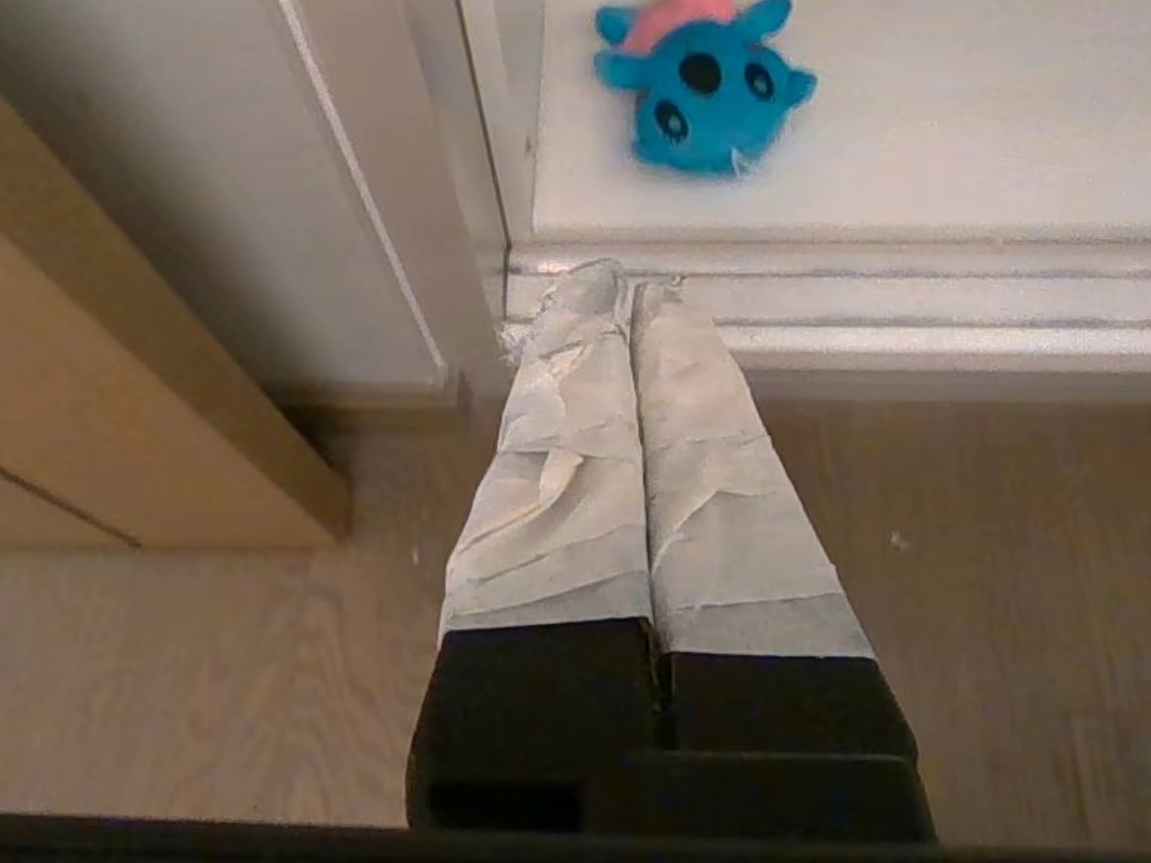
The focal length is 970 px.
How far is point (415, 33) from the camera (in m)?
0.404
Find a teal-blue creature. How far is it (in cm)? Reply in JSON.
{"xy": [713, 85], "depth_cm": 67.6}
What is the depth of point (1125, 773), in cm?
60.5
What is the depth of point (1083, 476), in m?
0.687
